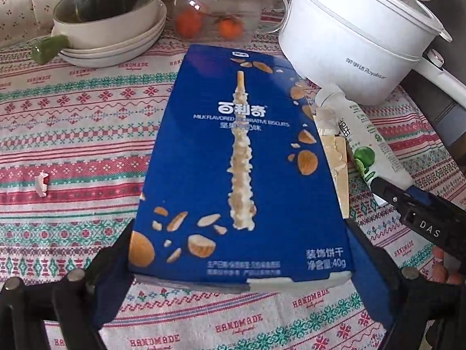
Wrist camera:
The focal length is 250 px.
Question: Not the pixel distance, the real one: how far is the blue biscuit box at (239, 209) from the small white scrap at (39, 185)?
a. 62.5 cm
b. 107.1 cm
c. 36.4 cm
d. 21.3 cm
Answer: d

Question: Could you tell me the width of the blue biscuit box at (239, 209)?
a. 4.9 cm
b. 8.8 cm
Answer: b

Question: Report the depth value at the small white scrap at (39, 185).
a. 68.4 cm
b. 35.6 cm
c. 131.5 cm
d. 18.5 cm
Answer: d

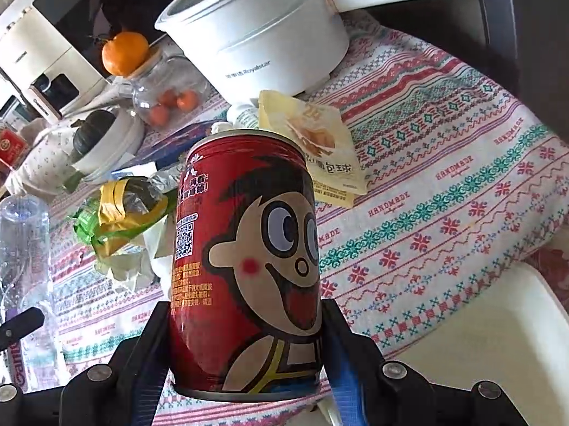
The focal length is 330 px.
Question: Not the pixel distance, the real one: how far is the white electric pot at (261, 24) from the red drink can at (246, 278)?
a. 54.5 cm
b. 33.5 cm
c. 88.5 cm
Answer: b

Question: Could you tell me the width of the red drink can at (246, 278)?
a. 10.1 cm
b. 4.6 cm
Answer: b

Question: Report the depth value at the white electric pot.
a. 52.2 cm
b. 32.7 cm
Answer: b

